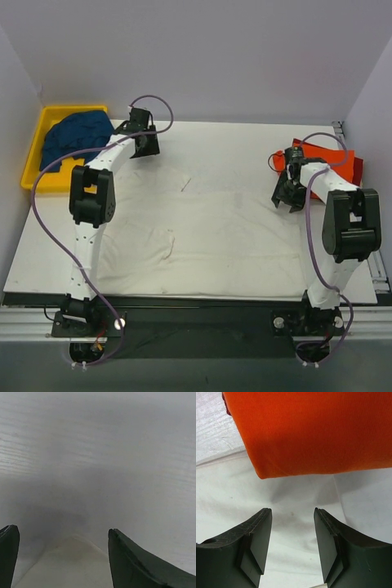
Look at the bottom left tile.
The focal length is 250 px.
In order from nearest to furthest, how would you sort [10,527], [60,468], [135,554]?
[135,554]
[10,527]
[60,468]

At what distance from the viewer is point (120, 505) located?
6.65 inches

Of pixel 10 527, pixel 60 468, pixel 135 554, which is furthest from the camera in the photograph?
pixel 60 468

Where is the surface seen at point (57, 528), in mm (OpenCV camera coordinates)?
(-27, 26, 163)

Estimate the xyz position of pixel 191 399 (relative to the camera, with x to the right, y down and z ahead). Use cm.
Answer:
(5.8, -5.7, 16.7)

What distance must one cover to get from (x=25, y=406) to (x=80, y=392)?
0.109ft

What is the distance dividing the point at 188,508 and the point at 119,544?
0.08m

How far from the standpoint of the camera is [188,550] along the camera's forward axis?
184 millimetres

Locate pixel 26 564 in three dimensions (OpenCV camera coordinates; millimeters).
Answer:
(-48, 50, 162)

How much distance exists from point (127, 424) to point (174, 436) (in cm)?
3.2

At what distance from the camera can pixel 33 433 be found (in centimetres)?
15.1

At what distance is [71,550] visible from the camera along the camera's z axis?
167 millimetres

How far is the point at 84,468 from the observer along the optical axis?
16.0cm

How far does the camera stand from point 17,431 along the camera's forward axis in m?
0.15

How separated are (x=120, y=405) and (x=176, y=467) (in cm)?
5.5

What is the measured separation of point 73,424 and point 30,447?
3.0cm

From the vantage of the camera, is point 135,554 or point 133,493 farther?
point 133,493

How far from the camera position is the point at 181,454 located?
0.564 feet

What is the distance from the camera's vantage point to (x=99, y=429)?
0.520 feet

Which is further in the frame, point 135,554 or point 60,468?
point 60,468

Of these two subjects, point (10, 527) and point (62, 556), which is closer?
point (10, 527)

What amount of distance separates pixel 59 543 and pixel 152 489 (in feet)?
0.23

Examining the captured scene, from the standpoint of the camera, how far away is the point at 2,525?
155mm
